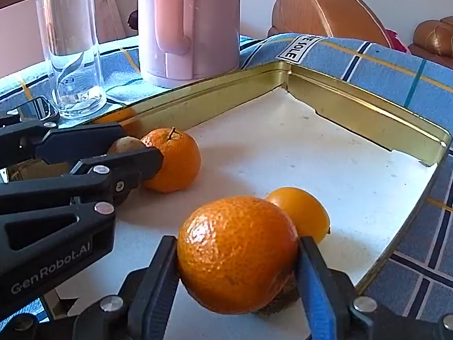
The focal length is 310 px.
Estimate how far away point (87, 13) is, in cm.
26.6
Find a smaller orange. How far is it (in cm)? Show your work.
Pixel: (306, 212)
Edges: (281, 188), (325, 236)
Size in pixels = sqrt((325 - 281)^2 + (236 - 188)^2) = 65 px
Actual size: about 3.6 cm
Distance = focal length * actual size / size in pixels = 310 * 3.6 / 65 = 17.2 cm
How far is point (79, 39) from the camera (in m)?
0.272
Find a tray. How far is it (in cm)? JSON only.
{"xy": [275, 124], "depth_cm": 29.0}
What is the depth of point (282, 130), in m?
0.284
